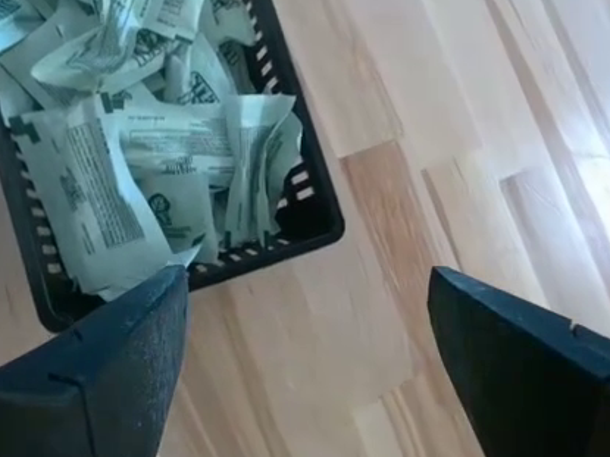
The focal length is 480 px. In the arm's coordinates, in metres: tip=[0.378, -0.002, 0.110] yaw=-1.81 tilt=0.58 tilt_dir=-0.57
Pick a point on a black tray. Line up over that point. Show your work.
Black tray: at (309, 216)
Going straight down, the gripper lands at: (234, 289)
Gap right in the picture ≈ 0.023 m
Gap up in the picture ≈ 0.028 m
Picture right, in the arm's axes = (cos(yaw), sin(yaw)) = (cos(-1.81), sin(-1.81)) = (-0.237, -0.972)
Picture up, in the arm's axes = (-sin(yaw), cos(yaw)) = (0.972, -0.237)
Move = gap right × picture right + gap up × picture up = 0.023 × (-0.237, -0.972) + 0.028 × (0.972, -0.237) = (0.022, -0.029) m
Goal = tip + move = (0.378, -0.002) + (0.022, -0.029) = (0.400, -0.031) m
Distance to move = √(0.022² + (-0.029)²) = 0.036 m
Lined up to begin with (within 0.02 m)? 0.036 ≥ 0.02, so no
